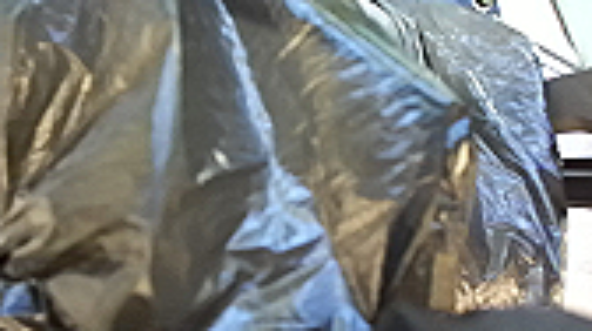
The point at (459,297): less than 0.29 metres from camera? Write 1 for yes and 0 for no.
1
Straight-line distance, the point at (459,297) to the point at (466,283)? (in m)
Around 0.007 metres, point to point.
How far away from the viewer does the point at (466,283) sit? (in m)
Somewhere near 0.124 metres.
